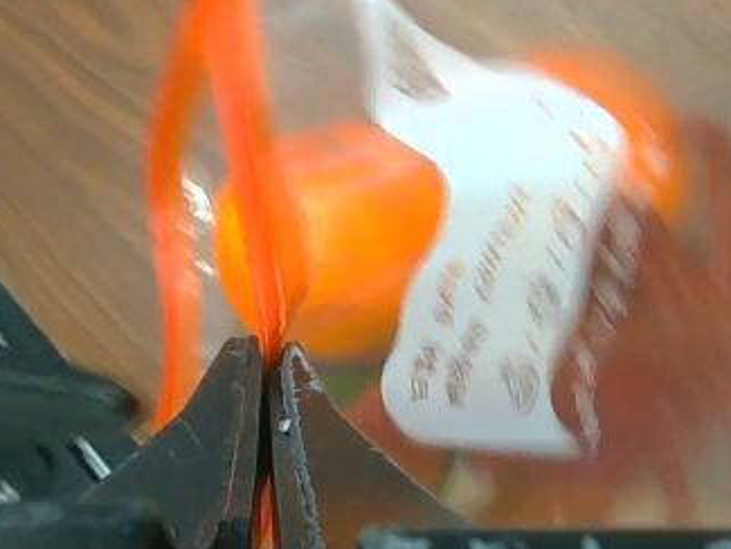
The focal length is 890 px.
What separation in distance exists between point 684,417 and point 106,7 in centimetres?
38.1

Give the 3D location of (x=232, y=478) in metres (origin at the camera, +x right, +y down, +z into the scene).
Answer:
(-0.013, 0.020, 0.086)

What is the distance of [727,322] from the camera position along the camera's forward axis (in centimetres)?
38.5

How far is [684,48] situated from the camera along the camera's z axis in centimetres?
39.6

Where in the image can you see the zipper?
(241, 176)

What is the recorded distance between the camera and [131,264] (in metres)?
0.495

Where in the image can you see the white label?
(502,264)

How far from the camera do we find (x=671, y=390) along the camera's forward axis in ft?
1.268

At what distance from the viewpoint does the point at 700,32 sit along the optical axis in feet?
1.292

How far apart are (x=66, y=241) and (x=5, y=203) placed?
0.183ft

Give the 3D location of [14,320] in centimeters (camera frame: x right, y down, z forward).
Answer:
(-21.6, 2.9, 52.6)

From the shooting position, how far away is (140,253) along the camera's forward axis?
1.621 ft

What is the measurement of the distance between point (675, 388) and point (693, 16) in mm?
160

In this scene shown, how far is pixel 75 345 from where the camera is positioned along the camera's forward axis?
19.98 inches

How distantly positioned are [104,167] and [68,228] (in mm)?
44

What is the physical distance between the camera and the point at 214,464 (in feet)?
0.290
